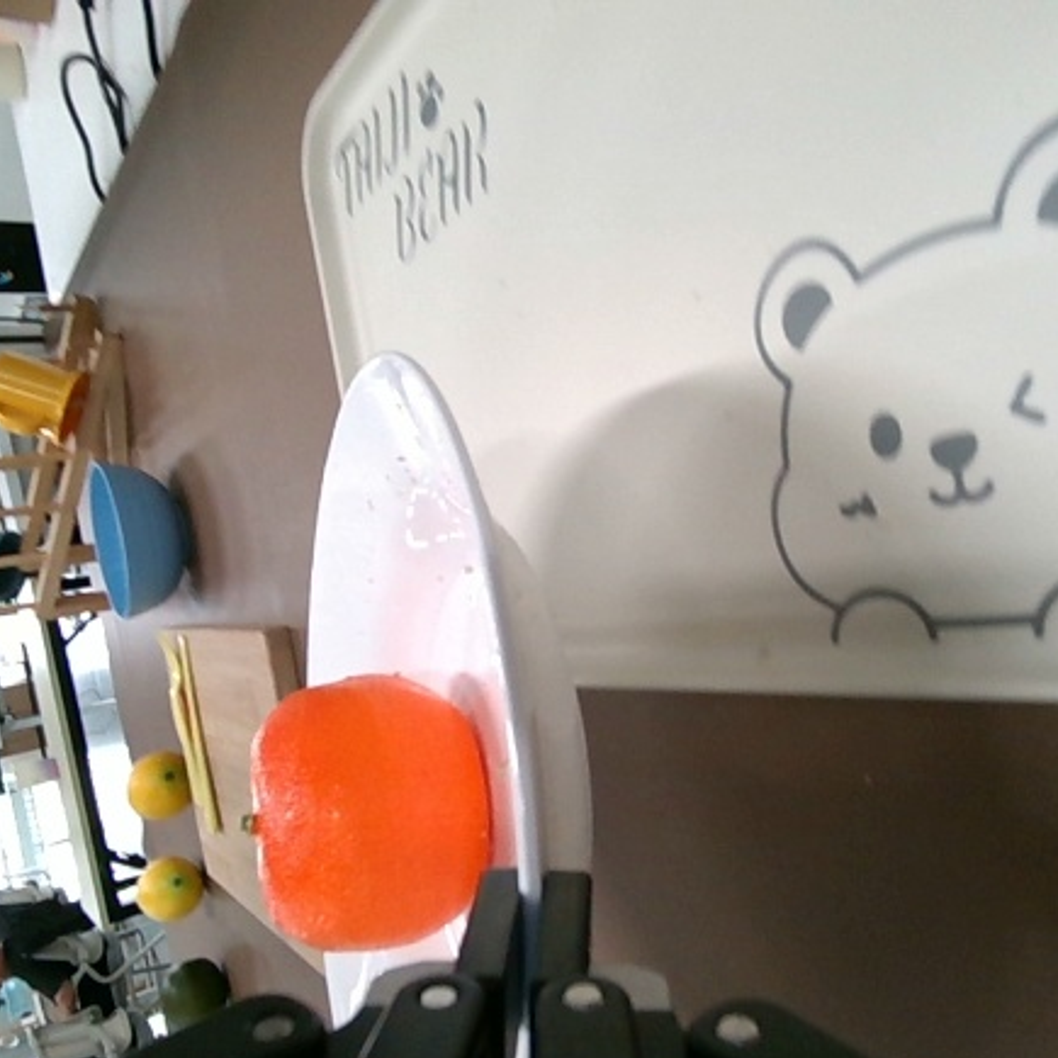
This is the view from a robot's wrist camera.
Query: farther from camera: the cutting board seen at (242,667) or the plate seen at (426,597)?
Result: cutting board
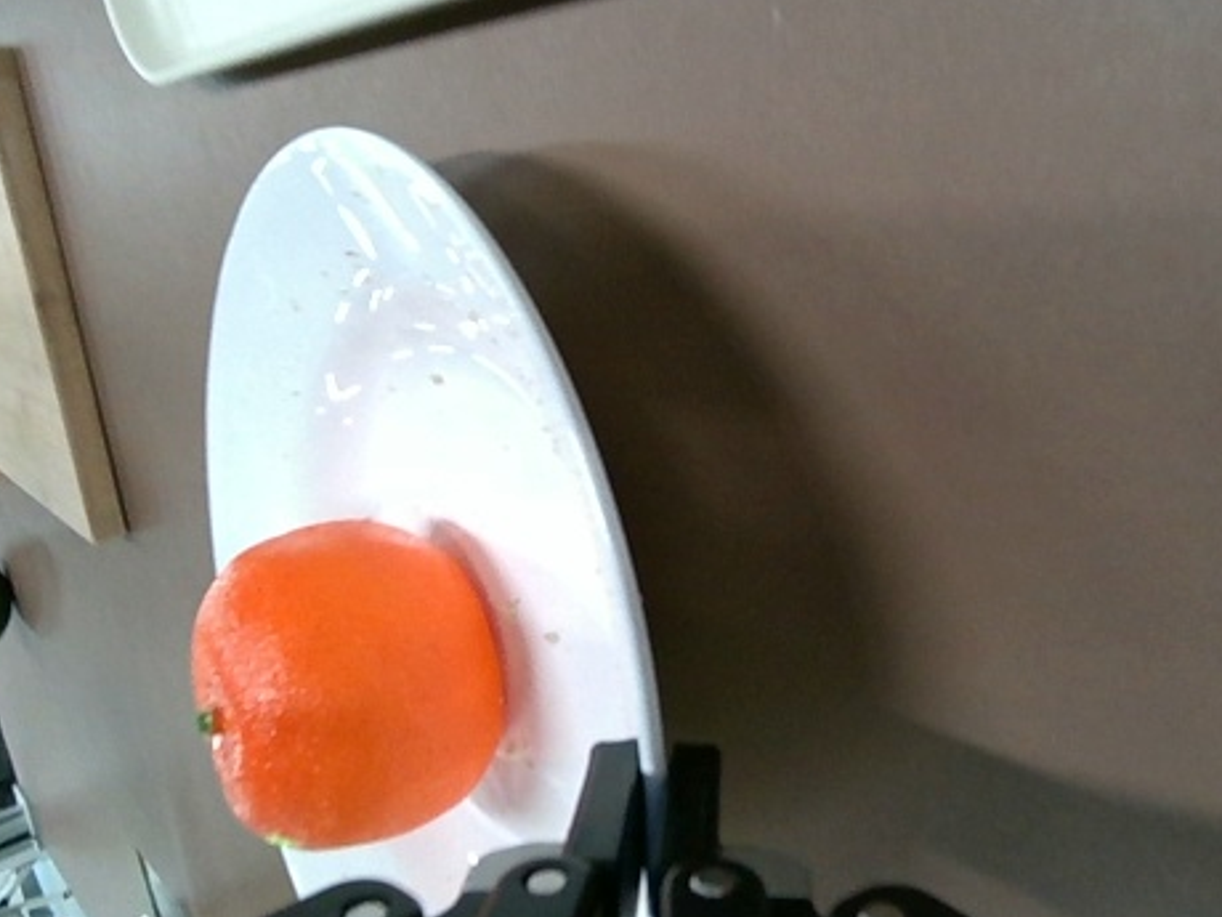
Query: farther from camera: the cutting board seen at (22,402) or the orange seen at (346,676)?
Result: cutting board
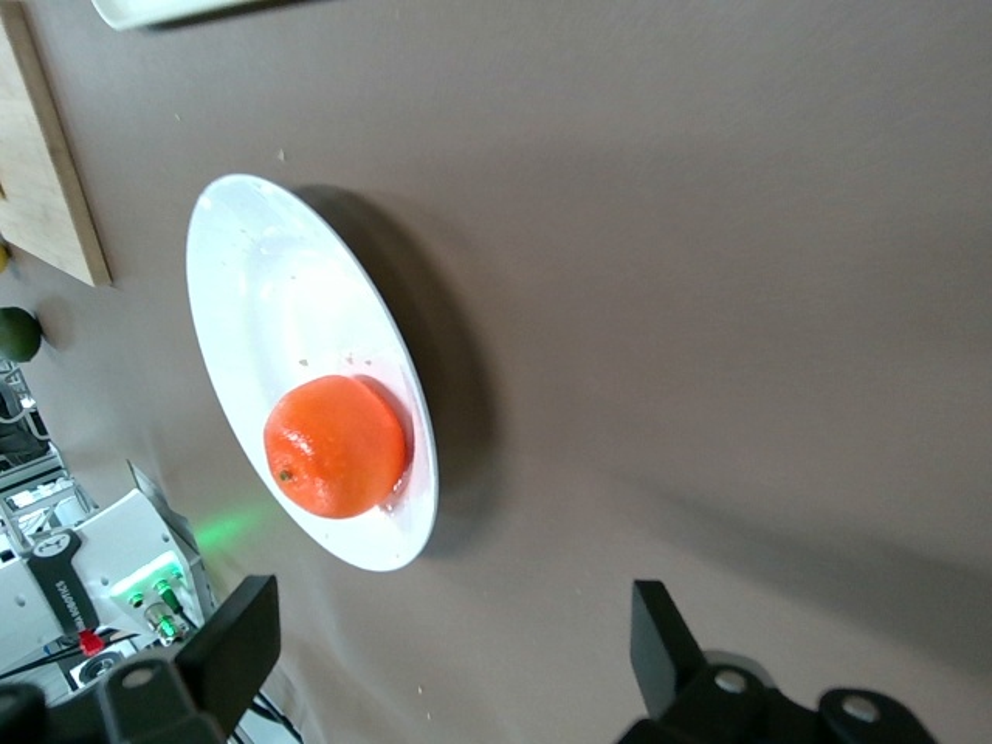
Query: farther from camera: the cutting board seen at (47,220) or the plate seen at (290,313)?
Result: cutting board
